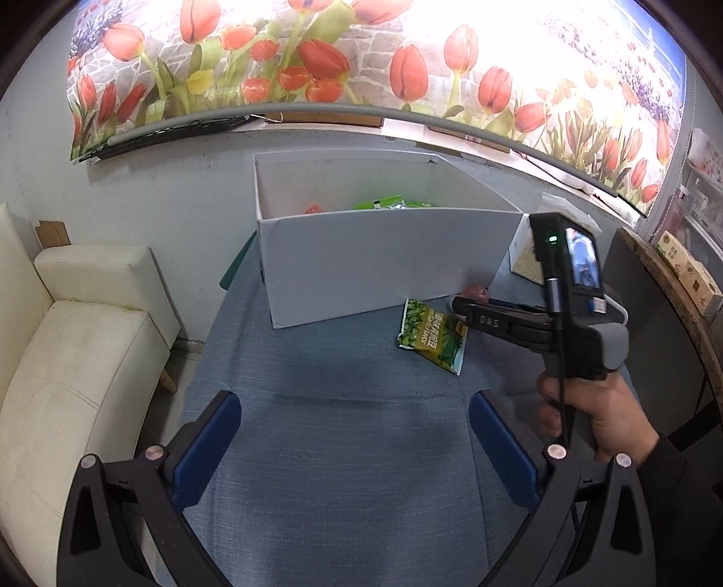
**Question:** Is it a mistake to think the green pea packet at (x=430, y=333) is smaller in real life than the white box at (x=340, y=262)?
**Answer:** No.

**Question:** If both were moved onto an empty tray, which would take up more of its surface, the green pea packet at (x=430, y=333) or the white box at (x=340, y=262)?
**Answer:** The white box.

